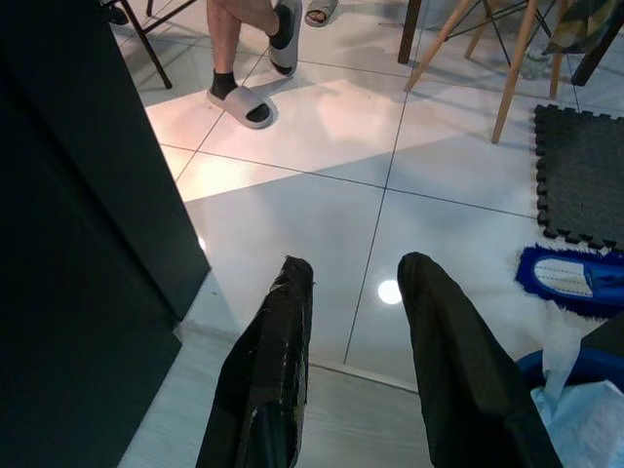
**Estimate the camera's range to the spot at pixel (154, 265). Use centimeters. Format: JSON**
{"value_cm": 66.7}

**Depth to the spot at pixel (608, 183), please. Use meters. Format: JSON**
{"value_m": 1.049}

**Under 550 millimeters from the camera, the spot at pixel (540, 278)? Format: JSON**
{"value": false}

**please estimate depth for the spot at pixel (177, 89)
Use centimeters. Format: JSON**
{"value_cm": 128.2}

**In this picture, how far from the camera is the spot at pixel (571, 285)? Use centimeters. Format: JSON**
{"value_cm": 86.9}

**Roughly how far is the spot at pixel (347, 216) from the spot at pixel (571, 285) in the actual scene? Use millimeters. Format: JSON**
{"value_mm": 521}

